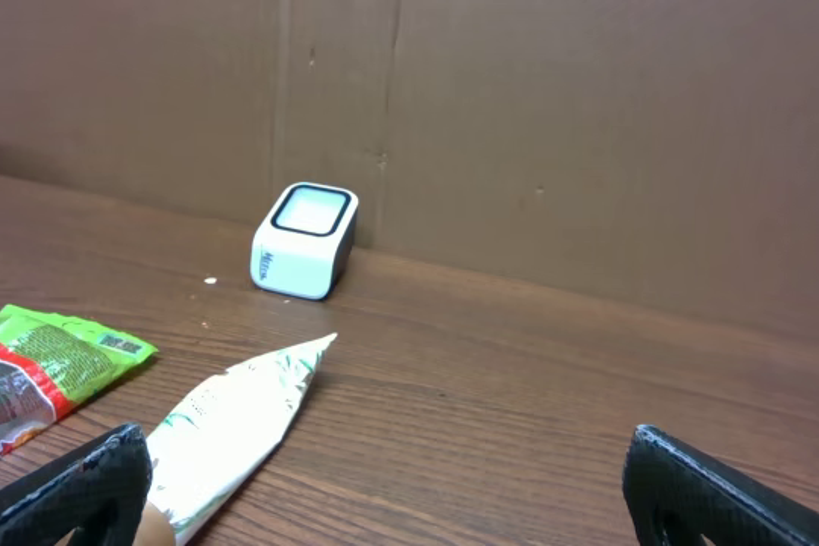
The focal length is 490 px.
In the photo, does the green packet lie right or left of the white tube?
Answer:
left
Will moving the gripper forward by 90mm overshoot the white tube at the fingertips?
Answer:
no
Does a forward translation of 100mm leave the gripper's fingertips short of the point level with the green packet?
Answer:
yes
